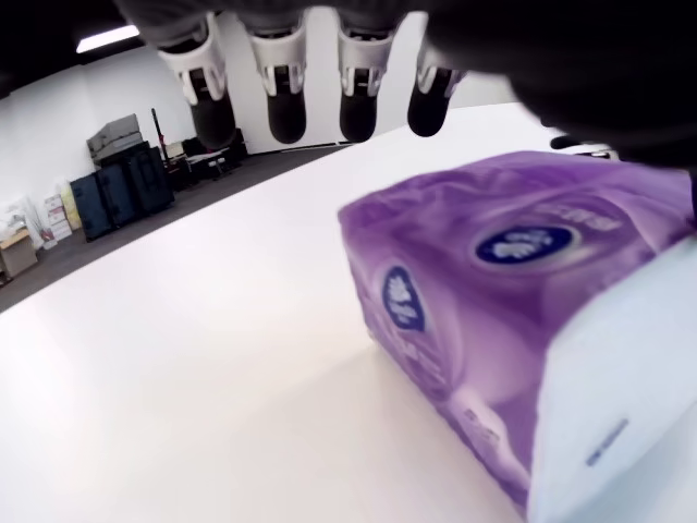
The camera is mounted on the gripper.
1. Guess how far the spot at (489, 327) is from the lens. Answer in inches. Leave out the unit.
3.3
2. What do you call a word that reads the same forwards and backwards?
A palindrome
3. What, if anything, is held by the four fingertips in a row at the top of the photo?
Nothing
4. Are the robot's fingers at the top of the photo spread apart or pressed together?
The fingers are spread apart with gaps between them.
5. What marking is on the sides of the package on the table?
Dark blue ovals with white lettering
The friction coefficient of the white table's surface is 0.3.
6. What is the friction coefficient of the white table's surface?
0.3
